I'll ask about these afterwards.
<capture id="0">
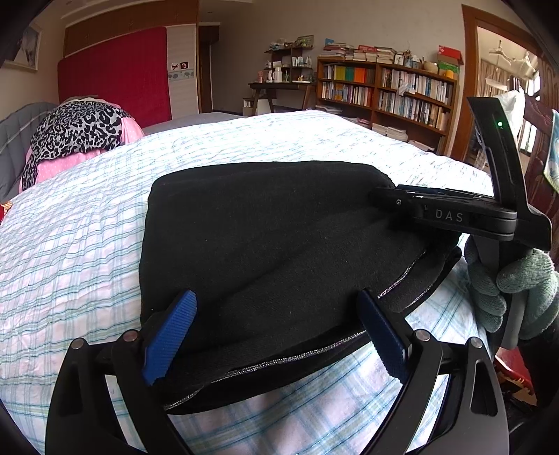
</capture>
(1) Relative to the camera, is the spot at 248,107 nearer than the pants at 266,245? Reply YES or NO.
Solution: NO
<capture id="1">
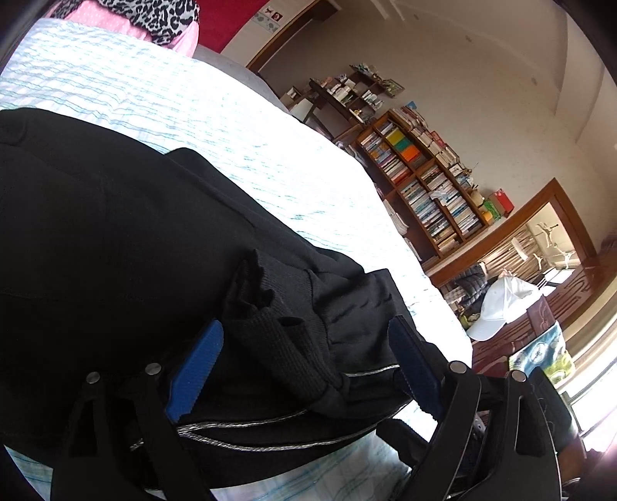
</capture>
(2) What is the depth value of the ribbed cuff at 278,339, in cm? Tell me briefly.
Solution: The ribbed cuff at 278,339 sits about 12.8 centimeters away.
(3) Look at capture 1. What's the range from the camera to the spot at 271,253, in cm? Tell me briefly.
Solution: About 20.7 centimeters from the camera.
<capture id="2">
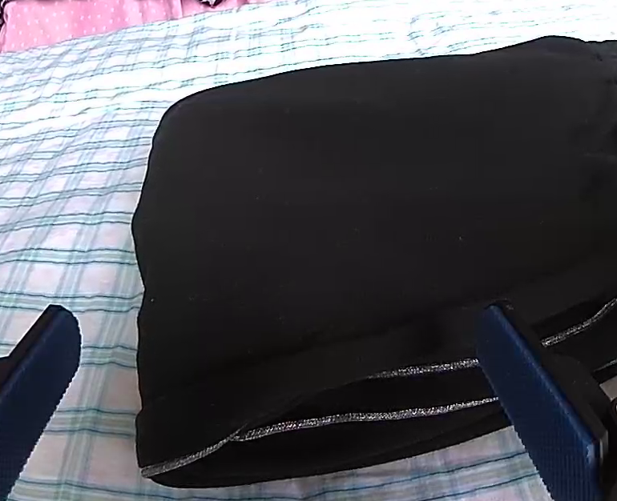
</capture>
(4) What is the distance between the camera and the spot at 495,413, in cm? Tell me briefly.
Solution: That's 15.7 centimeters.
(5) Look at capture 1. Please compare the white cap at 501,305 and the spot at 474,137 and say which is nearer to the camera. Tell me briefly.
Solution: Pretty sure it's the white cap at 501,305.
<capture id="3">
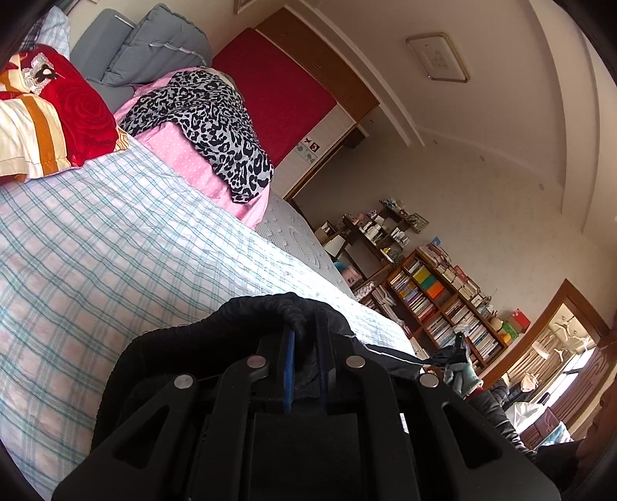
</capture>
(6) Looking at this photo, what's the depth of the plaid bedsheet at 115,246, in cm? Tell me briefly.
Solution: Around 23.2 centimeters.
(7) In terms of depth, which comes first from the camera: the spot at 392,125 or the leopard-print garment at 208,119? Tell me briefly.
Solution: The leopard-print garment at 208,119 sits closer.
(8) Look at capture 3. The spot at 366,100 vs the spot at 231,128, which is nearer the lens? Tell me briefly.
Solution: The spot at 231,128, it seems.
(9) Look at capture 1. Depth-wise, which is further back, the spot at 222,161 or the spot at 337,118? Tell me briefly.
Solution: The spot at 337,118 sits farther back.
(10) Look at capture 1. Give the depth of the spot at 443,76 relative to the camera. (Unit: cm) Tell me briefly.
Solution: Depth: 192.2 centimeters.
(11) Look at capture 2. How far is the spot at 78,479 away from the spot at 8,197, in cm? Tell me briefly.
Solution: approx 24.5 centimeters
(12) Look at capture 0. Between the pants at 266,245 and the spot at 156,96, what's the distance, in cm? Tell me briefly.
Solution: Around 358.3 centimeters.
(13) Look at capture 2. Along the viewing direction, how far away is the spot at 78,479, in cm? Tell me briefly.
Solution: 15.7 centimeters or so.
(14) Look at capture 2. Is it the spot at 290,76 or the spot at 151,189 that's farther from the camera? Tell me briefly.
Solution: The spot at 290,76 sits farther back.
